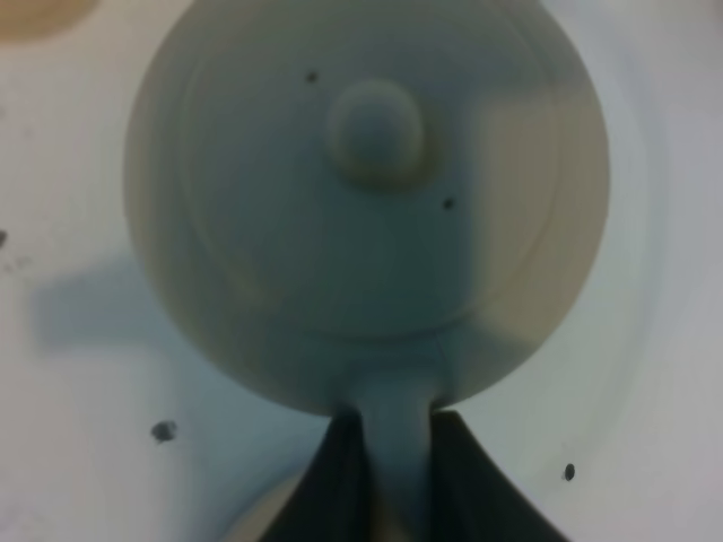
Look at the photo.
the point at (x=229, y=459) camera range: 10 in
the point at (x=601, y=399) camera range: 14 in
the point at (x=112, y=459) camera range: 9 in
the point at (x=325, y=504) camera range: 3 in
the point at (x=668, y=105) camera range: 14 in
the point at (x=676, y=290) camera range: 14 in
